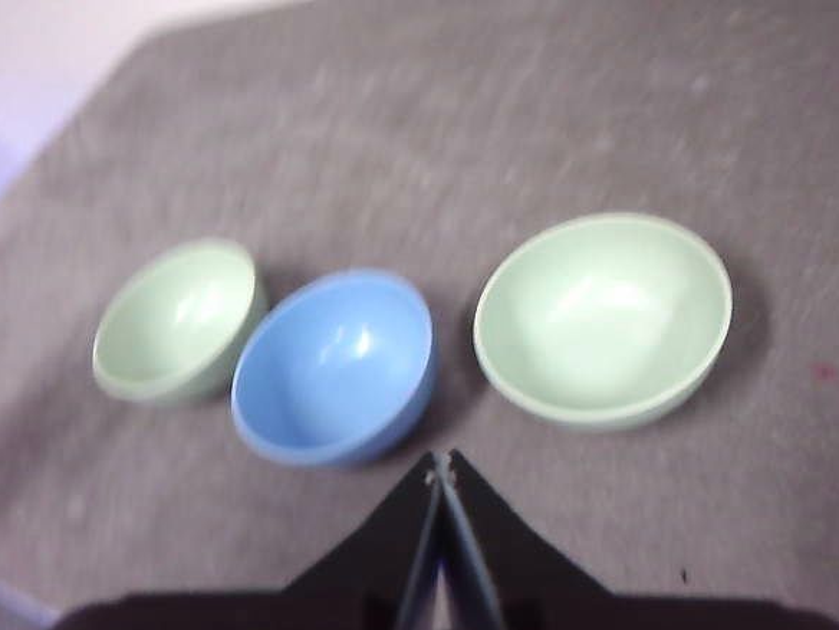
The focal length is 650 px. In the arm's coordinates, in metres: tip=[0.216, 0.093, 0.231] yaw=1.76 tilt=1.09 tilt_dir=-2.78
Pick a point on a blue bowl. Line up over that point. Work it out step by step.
Blue bowl: pixel (334, 367)
Where the gripper would land: below the picture
Error right in the picture ≈ -0.148 m
Error up in the picture ≈ 0.214 m
Picture right, in the arm's axes = (cos(yaw), sin(yaw)) = (cos(1.76), sin(1.76)) = (-0.188, 0.982)
Picture up, in the arm's axes = (-sin(yaw), cos(yaw)) = (-0.982, -0.188)
Move = error right × picture right + error up × picture up = -0.148 × (-0.188, 0.982) + 0.214 × (-0.982, -0.188) = (-0.182, -0.186) m
Target = tip + move = (0.216, 0.093) + (-0.182, -0.186) = (0.034, -0.093) m
Distance to move = √((-0.182)² + (-0.186)²) = 0.260 m
Already lined up (within 0.02 m)? 0.260 ≥ 0.02, so no
